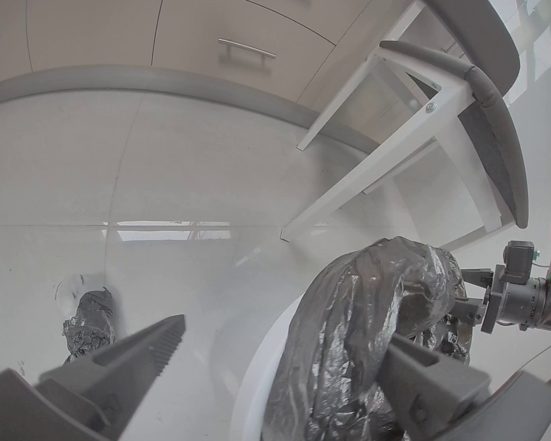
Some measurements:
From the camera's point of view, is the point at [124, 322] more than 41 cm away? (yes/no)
No.

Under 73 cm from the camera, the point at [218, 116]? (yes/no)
Yes.

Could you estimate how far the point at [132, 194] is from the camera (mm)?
The point at [132, 194] sits about 308 mm away.

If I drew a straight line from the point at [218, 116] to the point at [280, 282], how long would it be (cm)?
The distance is about 51.5 cm.

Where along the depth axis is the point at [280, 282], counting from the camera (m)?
That's 0.387 m.

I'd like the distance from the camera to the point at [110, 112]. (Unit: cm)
Estimated at 34.7 cm.

